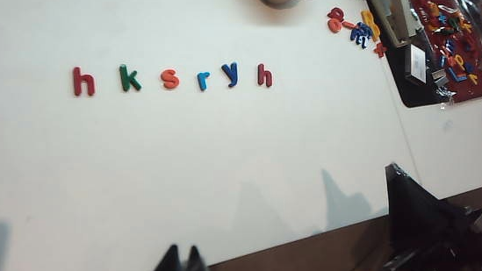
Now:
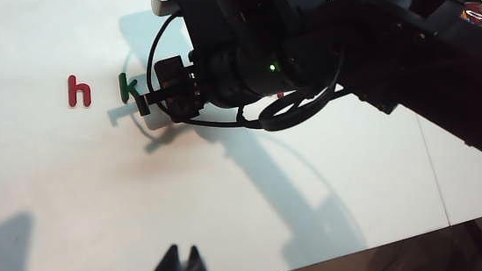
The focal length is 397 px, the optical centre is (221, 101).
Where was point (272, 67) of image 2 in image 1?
moved
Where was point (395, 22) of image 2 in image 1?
moved
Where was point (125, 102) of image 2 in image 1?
[127, 91]
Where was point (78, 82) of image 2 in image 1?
[83, 73]
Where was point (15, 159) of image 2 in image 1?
[28, 144]
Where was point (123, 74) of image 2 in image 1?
[123, 65]
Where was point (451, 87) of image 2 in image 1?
moved
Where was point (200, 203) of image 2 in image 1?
[197, 183]
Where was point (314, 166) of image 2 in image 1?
[300, 149]
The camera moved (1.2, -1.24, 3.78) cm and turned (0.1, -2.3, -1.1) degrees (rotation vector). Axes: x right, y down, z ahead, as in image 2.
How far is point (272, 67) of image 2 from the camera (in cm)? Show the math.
Same point in image 1: it moved, so can't triangulate
Depth by eye ~ 27.1 cm
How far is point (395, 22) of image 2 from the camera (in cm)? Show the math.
Same point in image 1: it moved, so can't triangulate
Depth by eye ~ 20.0 cm
